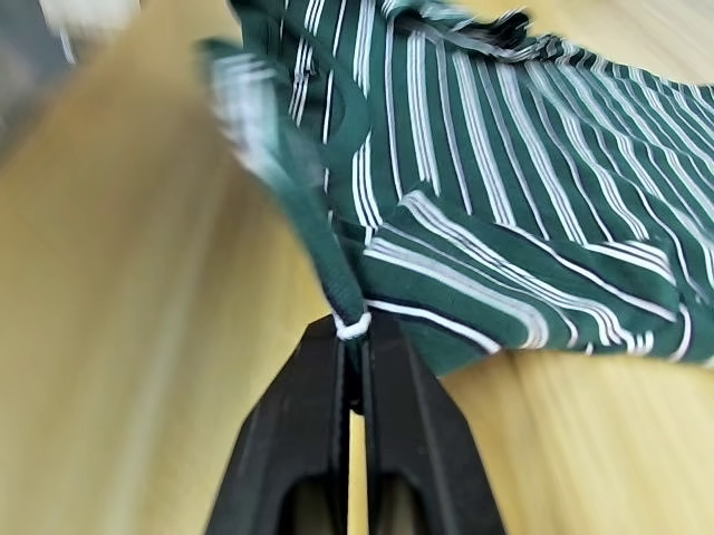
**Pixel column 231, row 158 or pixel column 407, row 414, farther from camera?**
pixel column 231, row 158

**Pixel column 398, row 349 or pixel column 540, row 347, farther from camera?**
pixel column 540, row 347

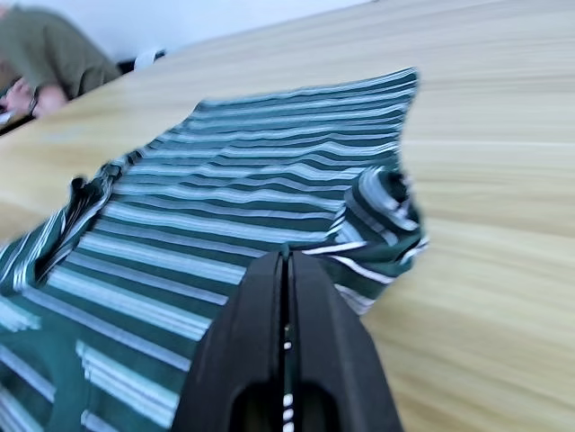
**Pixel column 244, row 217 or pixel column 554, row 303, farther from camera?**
pixel column 244, row 217

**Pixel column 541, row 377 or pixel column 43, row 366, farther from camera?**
pixel column 43, row 366

